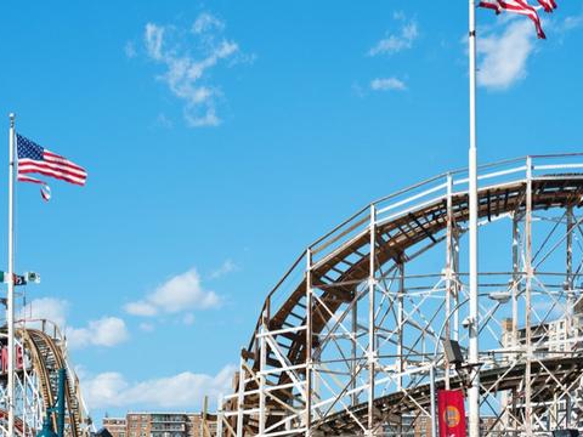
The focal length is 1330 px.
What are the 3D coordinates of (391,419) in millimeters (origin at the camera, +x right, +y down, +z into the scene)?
(3684, 7389, 48796)

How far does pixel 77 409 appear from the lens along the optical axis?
72805mm

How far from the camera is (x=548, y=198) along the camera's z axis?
47646 mm

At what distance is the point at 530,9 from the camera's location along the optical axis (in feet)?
113

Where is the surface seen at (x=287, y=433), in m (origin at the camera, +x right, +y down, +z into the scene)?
(-0.16, 7.96, 49.00)

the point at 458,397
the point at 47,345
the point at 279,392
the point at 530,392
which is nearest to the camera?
the point at 458,397

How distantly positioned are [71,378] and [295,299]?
26.7 meters

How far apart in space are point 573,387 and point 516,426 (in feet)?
16.2

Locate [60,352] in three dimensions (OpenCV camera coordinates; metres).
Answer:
(-13.18, 7.64, 75.69)

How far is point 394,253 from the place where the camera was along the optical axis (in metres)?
49.5

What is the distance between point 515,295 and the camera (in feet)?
150

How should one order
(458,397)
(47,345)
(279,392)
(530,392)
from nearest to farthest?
(458,397), (530,392), (279,392), (47,345)

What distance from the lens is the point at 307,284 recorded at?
162ft

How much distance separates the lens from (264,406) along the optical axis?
50036 mm

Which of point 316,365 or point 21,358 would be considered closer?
point 316,365

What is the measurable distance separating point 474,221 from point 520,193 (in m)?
13.8

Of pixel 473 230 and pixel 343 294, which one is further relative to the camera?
pixel 343 294

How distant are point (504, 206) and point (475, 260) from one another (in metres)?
15.0

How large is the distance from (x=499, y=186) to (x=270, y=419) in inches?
551

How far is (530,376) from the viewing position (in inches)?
1728

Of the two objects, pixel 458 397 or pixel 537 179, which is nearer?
pixel 458 397

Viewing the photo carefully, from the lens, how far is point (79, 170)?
48004mm

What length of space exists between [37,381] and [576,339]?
42.0 meters
